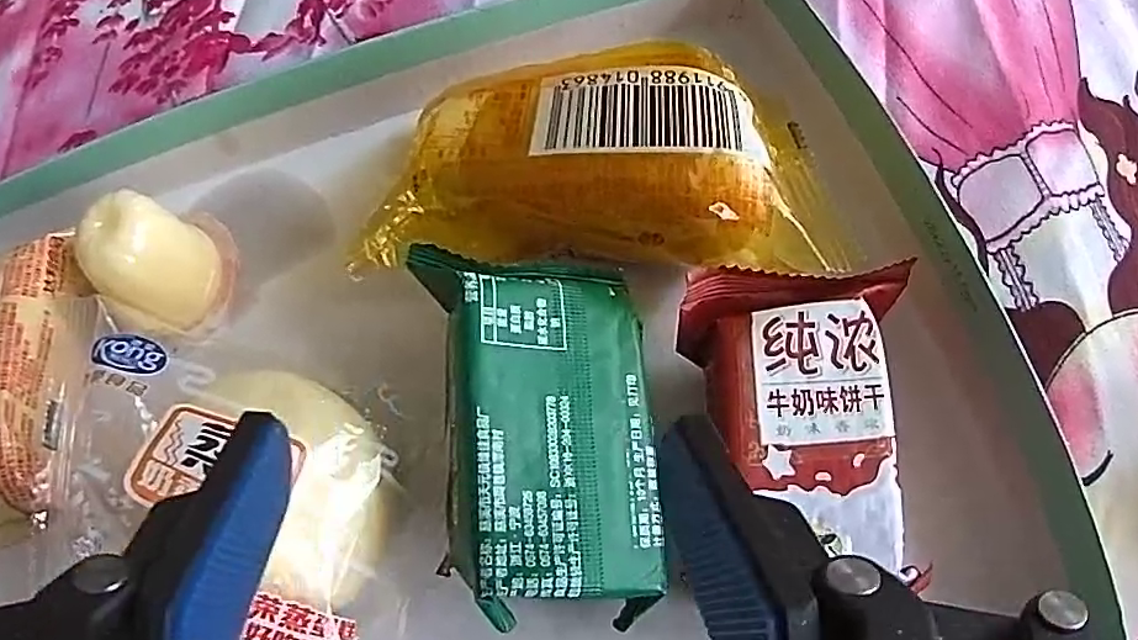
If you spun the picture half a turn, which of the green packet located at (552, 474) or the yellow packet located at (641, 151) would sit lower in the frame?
the yellow packet
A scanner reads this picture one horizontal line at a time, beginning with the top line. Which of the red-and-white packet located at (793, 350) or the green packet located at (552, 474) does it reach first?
the red-and-white packet
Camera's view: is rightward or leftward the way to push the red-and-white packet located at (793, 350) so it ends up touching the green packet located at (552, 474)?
leftward
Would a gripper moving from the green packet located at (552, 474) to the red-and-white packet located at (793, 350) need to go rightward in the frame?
yes
